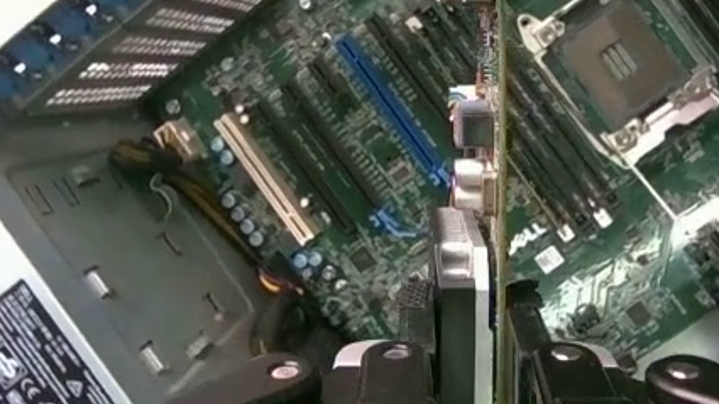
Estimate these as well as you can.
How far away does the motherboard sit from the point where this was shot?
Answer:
36.5 centimeters.
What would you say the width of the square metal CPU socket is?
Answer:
4.9 centimeters.
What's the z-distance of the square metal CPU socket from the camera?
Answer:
36.4 centimeters.
